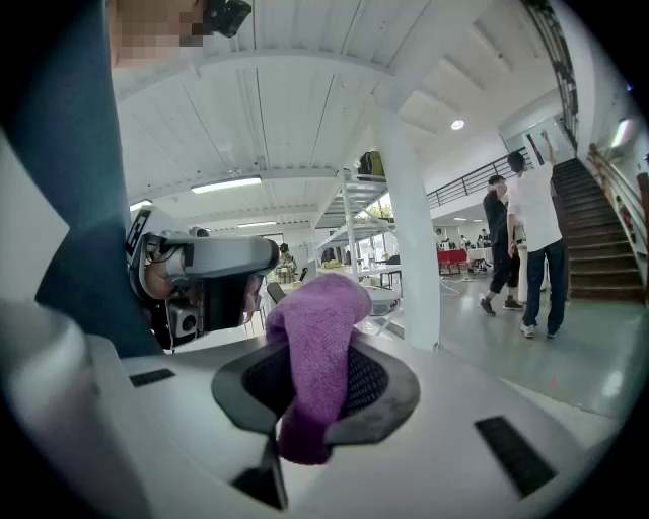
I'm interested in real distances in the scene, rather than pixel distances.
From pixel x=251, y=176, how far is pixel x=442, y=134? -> 6.74 m.
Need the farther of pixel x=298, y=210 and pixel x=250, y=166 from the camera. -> Pixel x=298, y=210.
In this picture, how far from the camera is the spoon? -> No spoon visible.
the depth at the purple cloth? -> 0.08 m.
